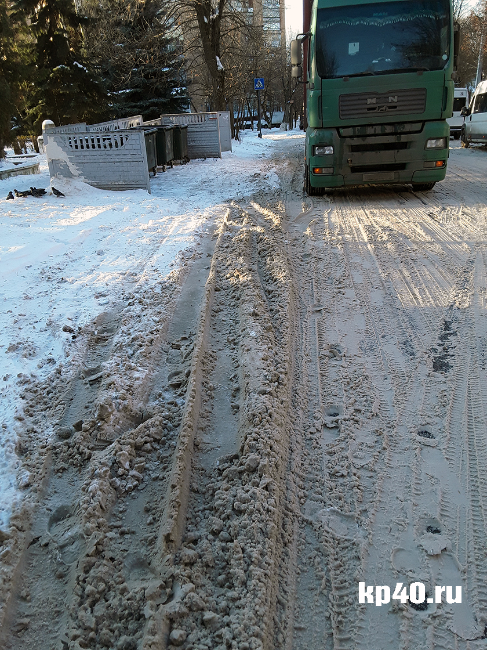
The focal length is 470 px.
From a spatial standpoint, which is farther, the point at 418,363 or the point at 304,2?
the point at 304,2

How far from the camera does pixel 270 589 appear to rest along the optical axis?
84.5 inches

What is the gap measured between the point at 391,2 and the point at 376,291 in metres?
6.31

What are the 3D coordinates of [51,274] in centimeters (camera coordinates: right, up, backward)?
(-240, 63, -590)

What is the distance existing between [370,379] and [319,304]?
4.87ft

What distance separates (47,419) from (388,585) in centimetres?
243

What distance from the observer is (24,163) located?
17.7 m

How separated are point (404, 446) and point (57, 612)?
210 centimetres

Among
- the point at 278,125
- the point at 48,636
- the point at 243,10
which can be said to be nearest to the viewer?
the point at 48,636

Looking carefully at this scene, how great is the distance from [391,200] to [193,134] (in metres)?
11.9

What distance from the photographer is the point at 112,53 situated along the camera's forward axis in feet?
68.5

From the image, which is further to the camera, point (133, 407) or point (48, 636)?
point (133, 407)

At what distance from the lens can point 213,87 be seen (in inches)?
859

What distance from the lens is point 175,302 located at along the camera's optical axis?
506 centimetres

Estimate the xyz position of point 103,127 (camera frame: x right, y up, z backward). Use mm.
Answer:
(-4566, 6438, -15391)

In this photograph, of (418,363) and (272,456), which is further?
(418,363)

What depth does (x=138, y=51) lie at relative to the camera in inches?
781

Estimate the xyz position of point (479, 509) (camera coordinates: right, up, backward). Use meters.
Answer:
(1.25, -0.97, -2.49)

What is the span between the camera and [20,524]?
2520mm

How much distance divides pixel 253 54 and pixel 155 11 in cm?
1238

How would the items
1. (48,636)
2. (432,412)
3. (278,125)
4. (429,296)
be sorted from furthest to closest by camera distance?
(278,125)
(429,296)
(432,412)
(48,636)

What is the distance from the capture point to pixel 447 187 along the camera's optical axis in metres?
10.4

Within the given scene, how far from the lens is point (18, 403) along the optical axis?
11.3 ft
